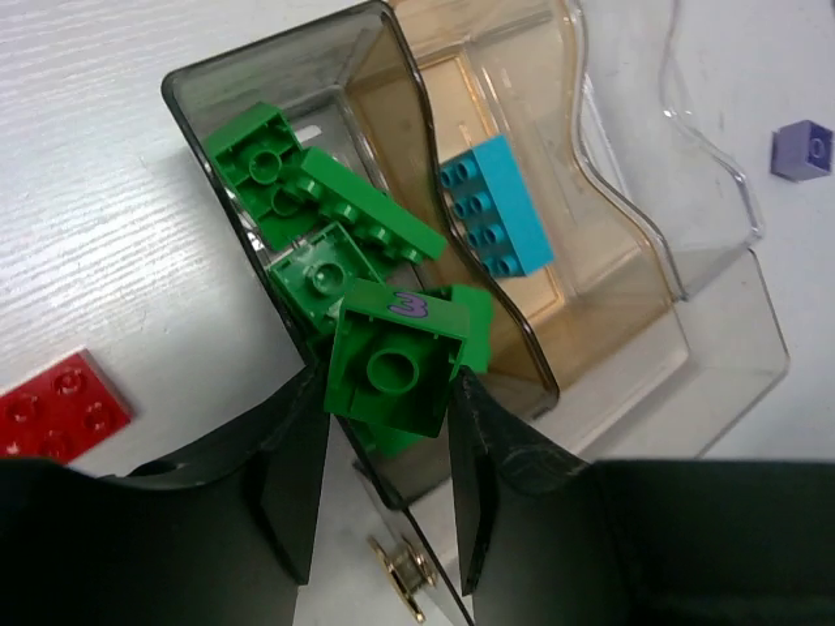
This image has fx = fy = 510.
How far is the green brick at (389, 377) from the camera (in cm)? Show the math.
True size ≈ 3.7 cm
Endpoints: (377, 424), (412, 293)
Size in pixels = √((412 - 377)² + (424 - 293)²) = 136 px
Depth = focal length × true size / size in pixels = 510 × 3.7 / 136 = 13.9 cm
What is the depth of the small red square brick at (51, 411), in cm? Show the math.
True size ≈ 3.0 cm
Endpoints: (32, 379), (77, 455)
Size in pixels = √((77 - 32)² + (455 - 379)²) = 88 px
Depth = focal length × true size / size in pixels = 510 × 3.0 / 88 = 17.4 cm
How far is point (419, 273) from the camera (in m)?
0.246
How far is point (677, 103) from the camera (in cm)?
32.6
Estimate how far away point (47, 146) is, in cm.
18.9
